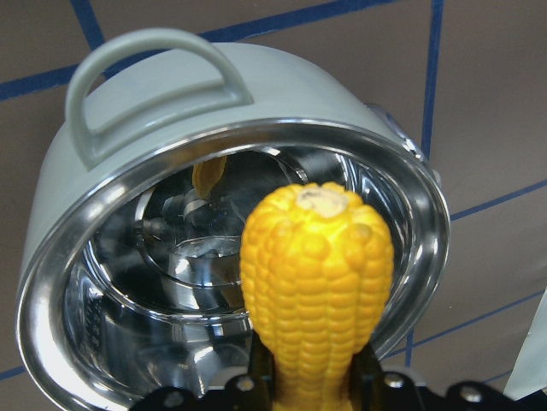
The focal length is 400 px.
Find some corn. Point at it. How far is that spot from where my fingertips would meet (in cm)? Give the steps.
Where the fingertips would meet: at (306, 349), depth ≈ 16.0 cm
Corn: at (318, 247), depth ≈ 10.8 cm
Forward = object depth − fingertip depth = 10.8 − 16.0 = -5.2 cm
Right of the fingertips ≈ -0.1 cm
Down from the fingertips ≈ -4.7 cm
Straight-line distance = √(forward² + right² + down²) = √((-5.2)² + (-0.1)² + (-4.7)²) = 7.0 cm
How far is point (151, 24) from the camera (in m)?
0.243
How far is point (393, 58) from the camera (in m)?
0.305
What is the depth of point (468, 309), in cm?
56.2
